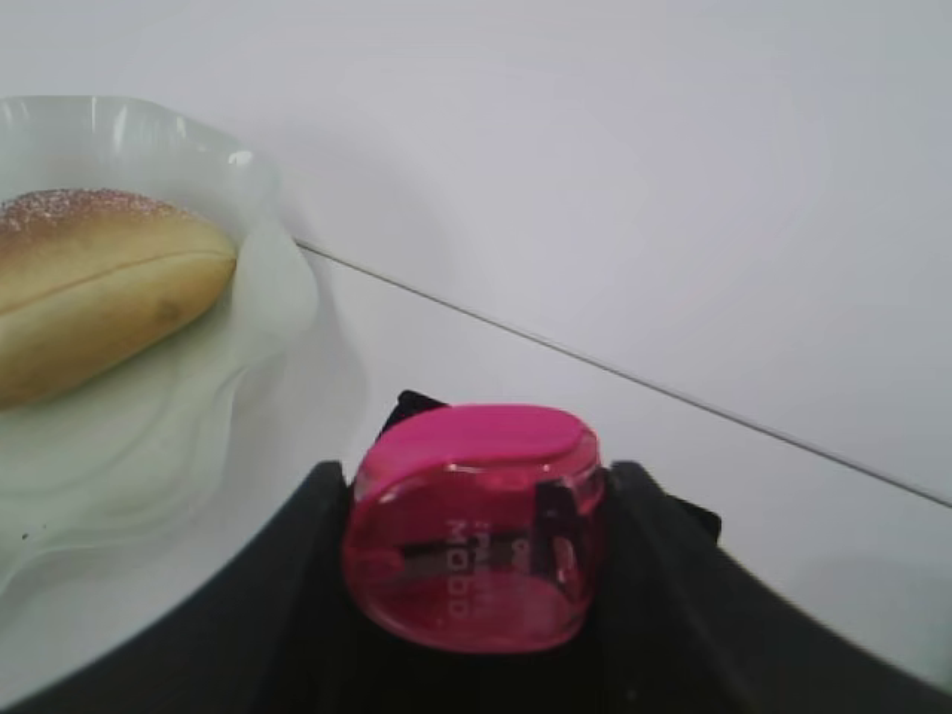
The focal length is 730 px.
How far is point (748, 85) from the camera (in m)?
0.371
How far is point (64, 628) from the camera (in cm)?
24.2
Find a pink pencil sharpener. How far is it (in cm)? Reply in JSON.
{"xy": [472, 543], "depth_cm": 10.8}
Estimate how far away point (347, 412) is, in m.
0.281
